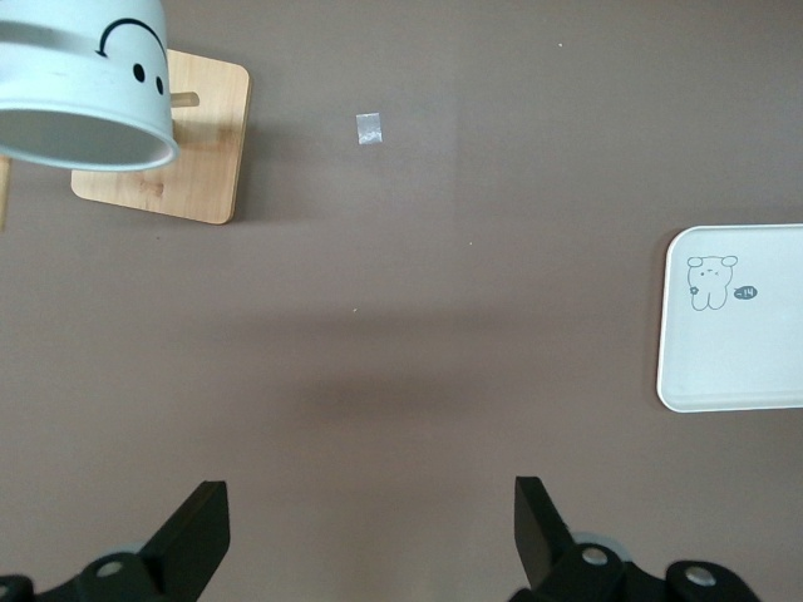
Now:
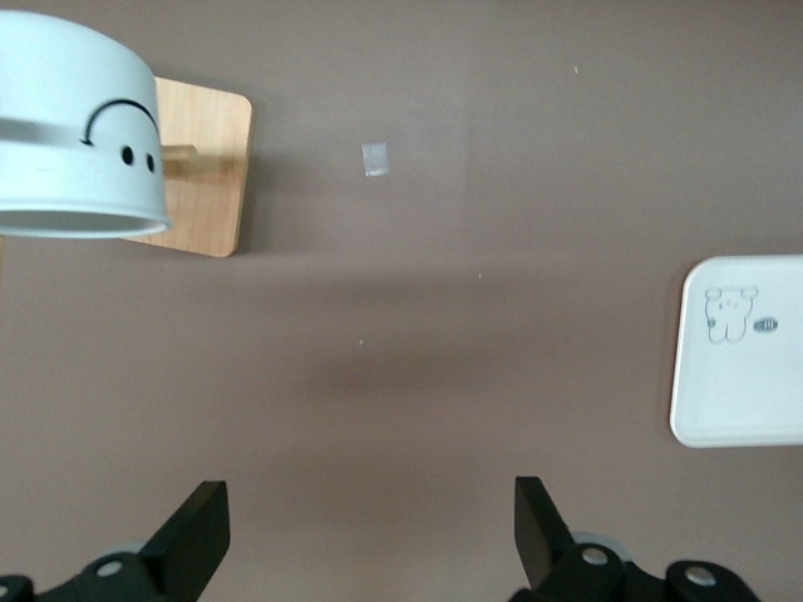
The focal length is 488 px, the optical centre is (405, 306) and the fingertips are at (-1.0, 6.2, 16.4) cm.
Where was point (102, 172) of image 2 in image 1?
[115, 83]
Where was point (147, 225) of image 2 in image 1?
[154, 151]
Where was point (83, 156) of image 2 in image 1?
[97, 66]
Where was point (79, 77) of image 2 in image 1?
out of view
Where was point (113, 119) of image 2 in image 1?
[127, 37]
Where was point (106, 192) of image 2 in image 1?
[118, 102]
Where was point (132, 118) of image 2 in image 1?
[144, 40]
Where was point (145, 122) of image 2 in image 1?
[155, 46]
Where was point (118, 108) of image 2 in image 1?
[132, 27]
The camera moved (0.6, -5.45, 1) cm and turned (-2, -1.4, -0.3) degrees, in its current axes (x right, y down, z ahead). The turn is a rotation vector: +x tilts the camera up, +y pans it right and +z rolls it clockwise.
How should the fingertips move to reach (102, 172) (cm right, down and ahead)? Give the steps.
In image 1: (115, 83)
Lens distortion: small
With the camera's turn undone = (115, 83) rotated by (2, 1.4, 0.3) degrees = (127, 64)
Shift in y = 64 − 172 = -108 px
Pixels from centre = 64 − 306 = -242 px
Depth = (focal length × move down − pixels from centre × move ahead) / shift = (488 × (-5.45) − (-242) × 1) / (-108) = (-2659.6 − (-242)) / (-108) = -2417.6 / (-108) = 22.4 cm
Right of the camera ≈ -14.1 cm
Down from the camera ≈ -6.2 cm
Offset = (right, down, depth) − fingertips = (-14.1, -6.2, 22.4) − (-1.0, 6.2, 16.4) = (-13.1, -12.4, 6.0) cm
Between the fingers? no
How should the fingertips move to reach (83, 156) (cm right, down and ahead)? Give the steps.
In image 1: (97, 66)
Lens distortion: small
With the camera's turn undone = (97, 66) rotated by (2, 1.4, 0.3) degrees = (109, 47)
Shift in y = 47 − 156 = -109 px
Pixels from centre = 47 − 306 = -259 px
Depth = (focal length × move down − pixels from centre × move ahead) / shift = (488 × (-5.45) − (-259) × 1) / (-109) = (-2659.6 − (-259)) / (-109) = -2400.6 / (-109) = 22.0 cm
Right of the camera ≈ -14.7 cm
Down from the camera ≈ -6.9 cm
Offset = (right, down, depth) − fingertips = (-14.7, -6.9, 22.0) − (-1.0, 6.2, 16.4) = (-13.7, -13.1, 5.6) cm
Between the fingers? no
